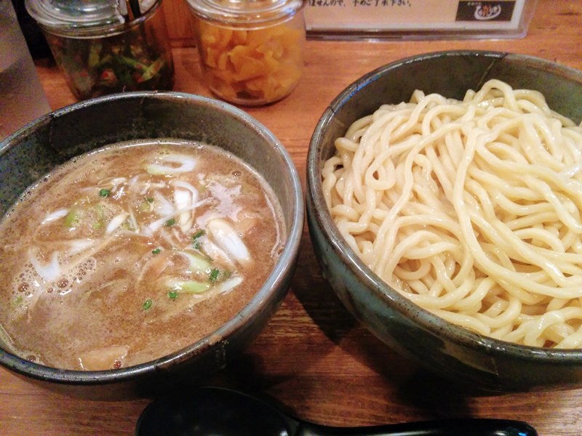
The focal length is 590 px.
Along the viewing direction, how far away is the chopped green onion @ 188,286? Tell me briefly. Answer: Around 30.6 centimeters.
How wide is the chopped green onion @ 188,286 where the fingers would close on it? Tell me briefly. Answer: Around 0.6 centimeters across.
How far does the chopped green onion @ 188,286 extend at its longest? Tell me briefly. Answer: Best guess, 2.2 centimeters.
